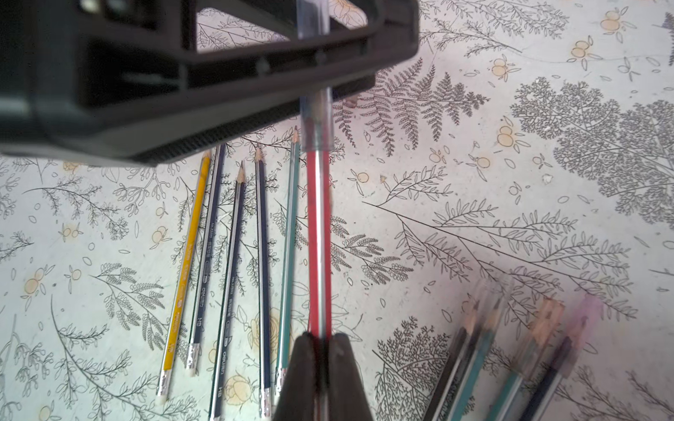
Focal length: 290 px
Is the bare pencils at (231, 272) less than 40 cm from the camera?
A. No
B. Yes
B
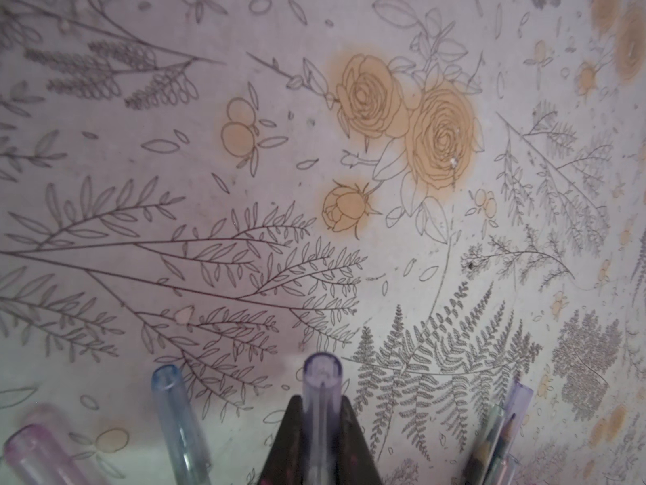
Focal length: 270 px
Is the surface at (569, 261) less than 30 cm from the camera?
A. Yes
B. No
A
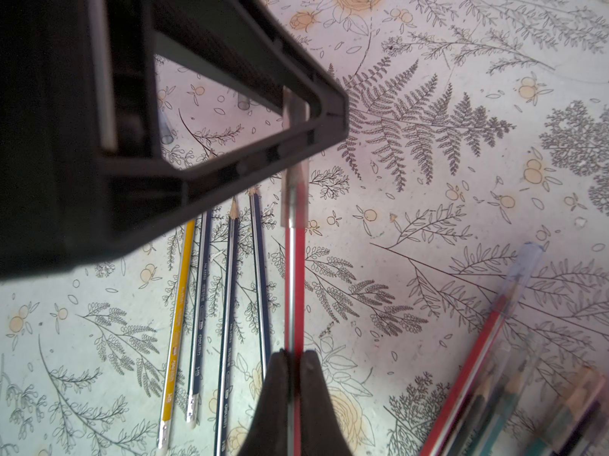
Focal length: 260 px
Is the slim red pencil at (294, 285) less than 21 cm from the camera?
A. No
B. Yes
B
